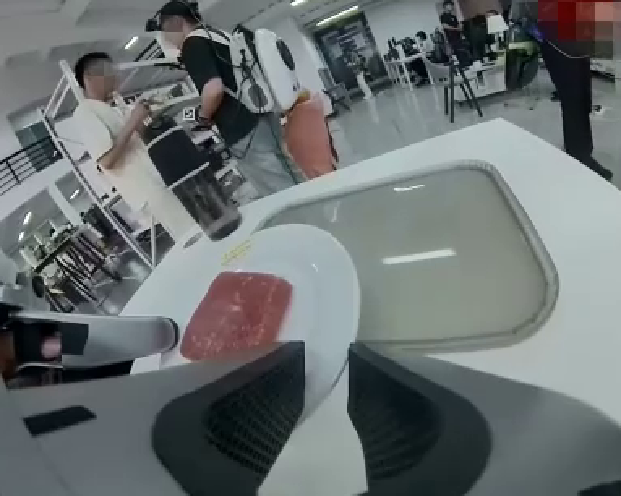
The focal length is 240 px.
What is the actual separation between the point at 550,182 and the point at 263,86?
116.1 cm

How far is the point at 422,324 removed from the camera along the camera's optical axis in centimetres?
16.9

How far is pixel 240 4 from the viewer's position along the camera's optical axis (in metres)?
2.747

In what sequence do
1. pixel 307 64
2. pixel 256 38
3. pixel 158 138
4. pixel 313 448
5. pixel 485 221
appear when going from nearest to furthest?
pixel 313 448
pixel 485 221
pixel 158 138
pixel 256 38
pixel 307 64

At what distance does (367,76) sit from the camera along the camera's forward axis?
4623 mm

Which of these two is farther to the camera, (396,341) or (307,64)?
(307,64)

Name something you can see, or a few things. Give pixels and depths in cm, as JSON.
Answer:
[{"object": "plate", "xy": [307, 273], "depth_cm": 14.4}]

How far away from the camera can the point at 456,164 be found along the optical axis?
29.2 centimetres

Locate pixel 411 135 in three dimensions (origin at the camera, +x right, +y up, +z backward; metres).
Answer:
(1.135, 1.270, -2.454)

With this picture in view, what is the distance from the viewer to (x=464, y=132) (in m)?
0.364

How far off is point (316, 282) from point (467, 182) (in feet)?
0.810

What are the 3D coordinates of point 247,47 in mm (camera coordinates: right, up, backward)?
(-309, 908, -901)

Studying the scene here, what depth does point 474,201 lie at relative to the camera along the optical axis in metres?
0.231

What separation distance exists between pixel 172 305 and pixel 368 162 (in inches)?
16.89

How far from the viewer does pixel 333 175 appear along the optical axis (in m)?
0.470

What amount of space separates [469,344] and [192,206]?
47.0 cm

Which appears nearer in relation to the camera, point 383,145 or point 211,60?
point 211,60

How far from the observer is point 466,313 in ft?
0.512
